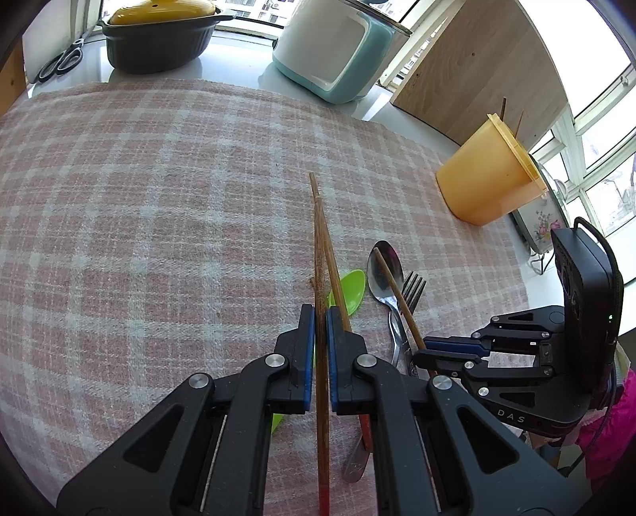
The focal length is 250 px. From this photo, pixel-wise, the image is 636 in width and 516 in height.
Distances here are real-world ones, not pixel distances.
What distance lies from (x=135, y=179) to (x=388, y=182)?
10.01 inches

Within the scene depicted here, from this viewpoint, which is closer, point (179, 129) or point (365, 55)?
point (179, 129)

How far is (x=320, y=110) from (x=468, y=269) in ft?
0.92

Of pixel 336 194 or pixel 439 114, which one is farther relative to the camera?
pixel 439 114

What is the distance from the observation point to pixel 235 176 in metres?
0.18

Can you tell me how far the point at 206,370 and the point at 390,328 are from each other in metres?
0.14

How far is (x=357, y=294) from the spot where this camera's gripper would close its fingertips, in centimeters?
5.6

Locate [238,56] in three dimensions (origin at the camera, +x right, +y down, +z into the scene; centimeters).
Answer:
(-12.1, -29.2, 26.8)

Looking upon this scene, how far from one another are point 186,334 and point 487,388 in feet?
0.61

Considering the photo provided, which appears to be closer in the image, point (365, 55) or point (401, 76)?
point (365, 55)

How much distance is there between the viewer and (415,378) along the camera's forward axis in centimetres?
7.3

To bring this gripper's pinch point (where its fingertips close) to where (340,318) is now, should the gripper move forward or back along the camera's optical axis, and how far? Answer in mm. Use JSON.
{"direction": "back", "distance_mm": 25}

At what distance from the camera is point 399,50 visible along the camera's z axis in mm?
254

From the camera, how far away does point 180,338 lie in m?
0.12

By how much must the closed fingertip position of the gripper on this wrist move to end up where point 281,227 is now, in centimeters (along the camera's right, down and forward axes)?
(-2.7, -5.2, 5.0)

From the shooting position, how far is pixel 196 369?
0.12 m

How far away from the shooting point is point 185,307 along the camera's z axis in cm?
12.8

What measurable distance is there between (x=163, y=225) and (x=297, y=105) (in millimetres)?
212

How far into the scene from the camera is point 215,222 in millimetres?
159

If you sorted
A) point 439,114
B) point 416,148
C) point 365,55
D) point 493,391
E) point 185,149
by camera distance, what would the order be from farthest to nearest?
point 439,114
point 416,148
point 365,55
point 185,149
point 493,391

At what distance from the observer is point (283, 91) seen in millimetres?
264

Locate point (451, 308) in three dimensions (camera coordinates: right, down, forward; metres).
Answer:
(0.143, 0.062, 0.231)

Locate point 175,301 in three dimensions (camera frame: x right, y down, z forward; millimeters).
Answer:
(-86, 30, 127)

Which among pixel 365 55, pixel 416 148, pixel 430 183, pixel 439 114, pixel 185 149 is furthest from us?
pixel 439 114

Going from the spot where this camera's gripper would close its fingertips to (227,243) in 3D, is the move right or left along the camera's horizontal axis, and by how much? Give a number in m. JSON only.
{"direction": "left", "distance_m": 0.061}

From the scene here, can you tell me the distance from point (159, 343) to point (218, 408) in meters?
0.08

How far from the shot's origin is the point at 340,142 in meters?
0.26
